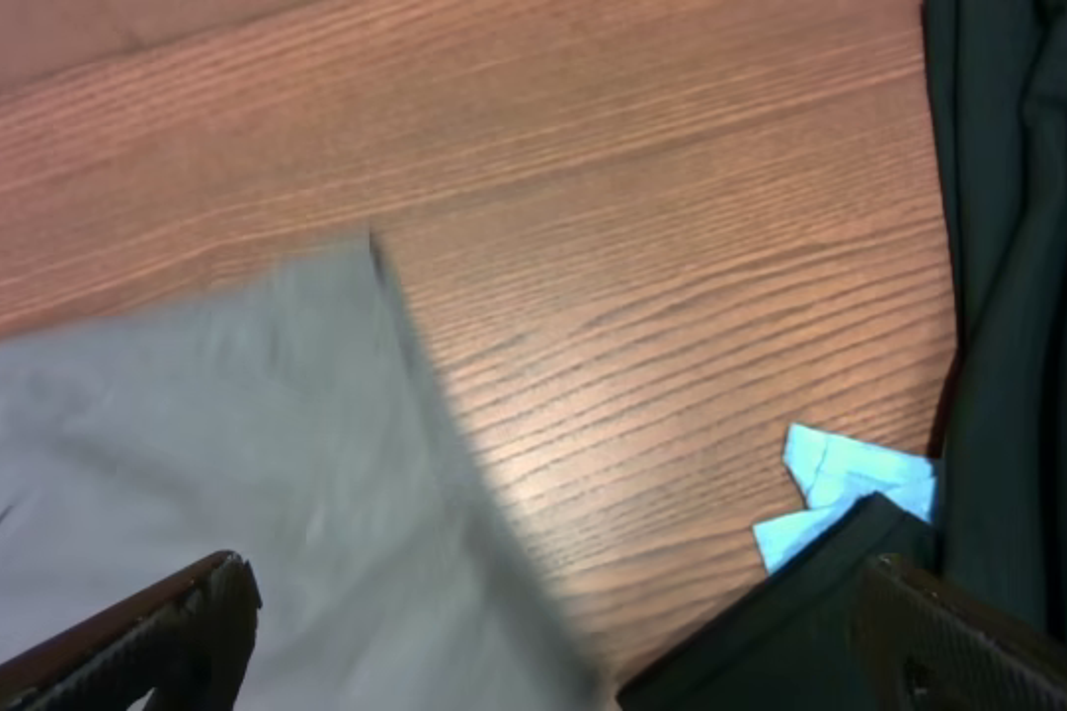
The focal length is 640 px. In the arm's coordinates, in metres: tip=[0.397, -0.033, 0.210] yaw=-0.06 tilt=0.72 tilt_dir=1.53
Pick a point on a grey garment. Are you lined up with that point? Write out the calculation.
Grey garment: pixel (170, 433)
Spot straight below the gripper: (558, 557)
Error right in the image ≈ -0.200 m
Error up in the image ≈ 0.058 m
Image right, in the arm's axes = (cos(yaw), sin(yaw)) = (cos(-0.06), sin(-0.06)) = (0.998, -0.060)
Image up, in the arm's axes = (-sin(yaw), cos(yaw)) = (0.060, 0.998)
Move = error right * image right + error up * image up = -0.200 * (0.998, -0.060) + 0.058 * (0.060, 0.998) = (-0.196, 0.070) m
Target = tip + move = (0.397, -0.033) + (-0.196, 0.070) = (0.201, 0.037) m
Length of the move = sqrt((-0.196)^2 + 0.070^2) = 0.208 m
Lined up (within 0.02 m)? 0.208 >= 0.02, so no
